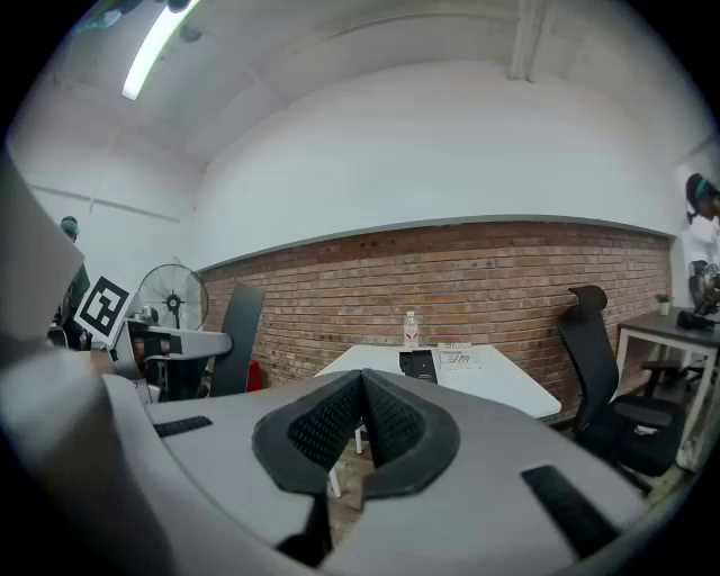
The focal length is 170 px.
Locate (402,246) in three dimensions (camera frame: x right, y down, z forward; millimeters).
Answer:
(242, -236, 978)

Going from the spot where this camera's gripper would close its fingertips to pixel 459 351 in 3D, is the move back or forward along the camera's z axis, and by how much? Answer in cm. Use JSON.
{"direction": "forward", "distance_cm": 58.6}

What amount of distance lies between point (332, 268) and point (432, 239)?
65.7cm

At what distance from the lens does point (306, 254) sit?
120.6 centimetres

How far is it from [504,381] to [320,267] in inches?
45.71

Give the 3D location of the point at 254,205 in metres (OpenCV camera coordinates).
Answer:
(-0.902, -0.691, 1.226)

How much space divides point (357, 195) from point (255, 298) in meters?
0.901

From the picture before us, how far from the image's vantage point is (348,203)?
3.098ft

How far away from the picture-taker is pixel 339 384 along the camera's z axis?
8.9 cm

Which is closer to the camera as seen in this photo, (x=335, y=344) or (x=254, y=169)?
(x=335, y=344)

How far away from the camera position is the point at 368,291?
1039 millimetres

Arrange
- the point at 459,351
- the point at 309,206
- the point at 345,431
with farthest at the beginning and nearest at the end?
the point at 309,206
the point at 459,351
the point at 345,431

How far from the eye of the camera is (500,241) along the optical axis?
78.8 cm

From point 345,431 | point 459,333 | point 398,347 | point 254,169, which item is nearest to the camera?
point 345,431

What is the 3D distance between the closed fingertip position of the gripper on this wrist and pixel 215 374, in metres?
0.189

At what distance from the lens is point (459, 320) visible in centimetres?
85.5

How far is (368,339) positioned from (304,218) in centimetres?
87.9

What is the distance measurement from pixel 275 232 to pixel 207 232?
1.252 meters

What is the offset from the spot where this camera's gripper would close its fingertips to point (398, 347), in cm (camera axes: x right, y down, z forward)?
(22.7, 30.1, 84.9)

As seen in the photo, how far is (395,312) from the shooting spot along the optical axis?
0.978 m

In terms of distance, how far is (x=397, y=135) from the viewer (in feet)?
2.792

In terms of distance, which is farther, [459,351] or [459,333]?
[459,333]

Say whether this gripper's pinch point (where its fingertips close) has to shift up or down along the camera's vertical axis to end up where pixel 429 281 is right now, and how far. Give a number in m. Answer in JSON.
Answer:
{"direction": "up", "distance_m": 0.081}

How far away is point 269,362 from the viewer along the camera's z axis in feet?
4.315

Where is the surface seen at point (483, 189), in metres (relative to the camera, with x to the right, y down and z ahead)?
(0.630, -0.503, 0.699)

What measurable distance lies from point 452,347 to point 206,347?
912mm

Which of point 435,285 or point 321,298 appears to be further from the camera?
point 321,298
